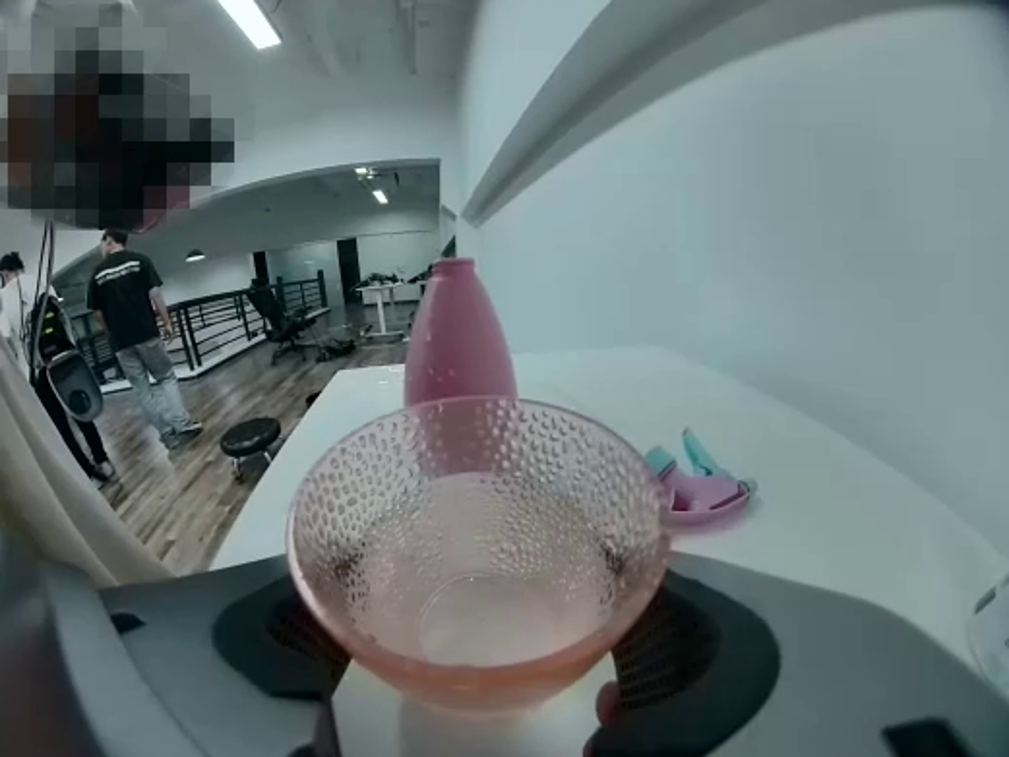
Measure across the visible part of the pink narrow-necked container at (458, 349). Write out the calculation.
Real size ≈ 5.6 cm
Edges: (411, 333), (500, 326)
Size in pixels = √((500 - 411)² + (333 - 326)²) = 89 px
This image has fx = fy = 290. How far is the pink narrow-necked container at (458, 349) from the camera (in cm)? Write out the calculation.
Distance = focal length · real size / size in pixels = 290 · 5.6 / 89 = 18.2 cm
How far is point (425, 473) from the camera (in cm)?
9.2
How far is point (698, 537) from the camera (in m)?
0.152
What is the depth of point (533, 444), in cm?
9.2
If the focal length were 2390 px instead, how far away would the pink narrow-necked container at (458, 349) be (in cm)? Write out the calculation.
Distance = focal length · real size / size in pixels = 2390 · 5.6 / 89 = 150.4 cm
